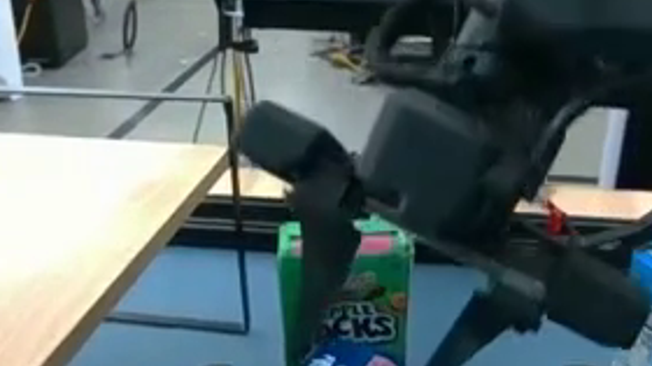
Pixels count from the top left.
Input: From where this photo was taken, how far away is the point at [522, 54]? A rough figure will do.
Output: Estimated at 11 in.
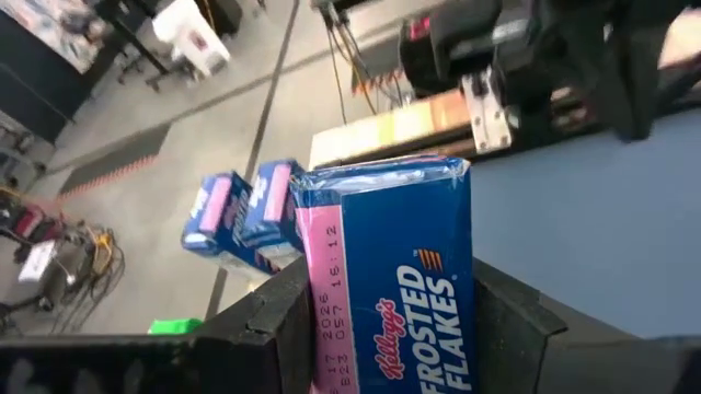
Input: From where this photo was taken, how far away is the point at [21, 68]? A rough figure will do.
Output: Estimated at 163 in.
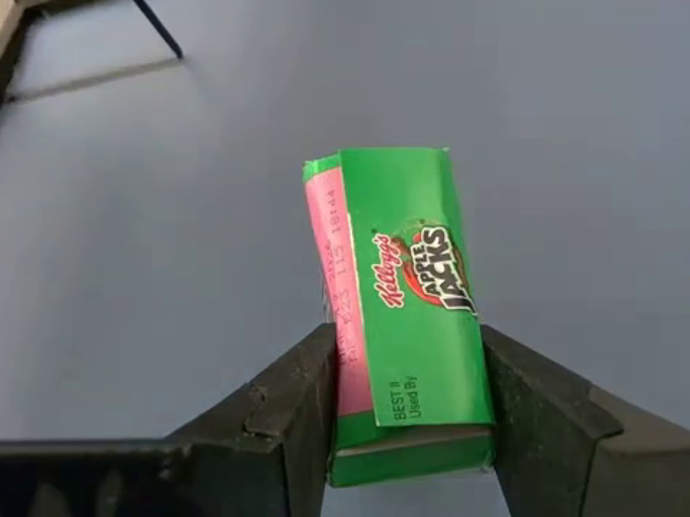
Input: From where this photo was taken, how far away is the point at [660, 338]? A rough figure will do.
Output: Estimated at 8 in.
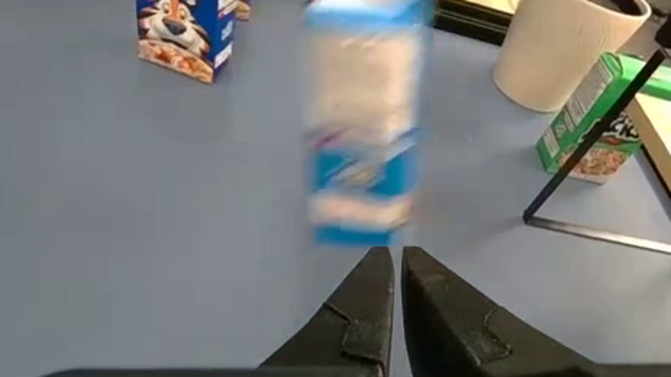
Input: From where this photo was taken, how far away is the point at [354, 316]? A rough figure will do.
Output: Estimated at 3 in.
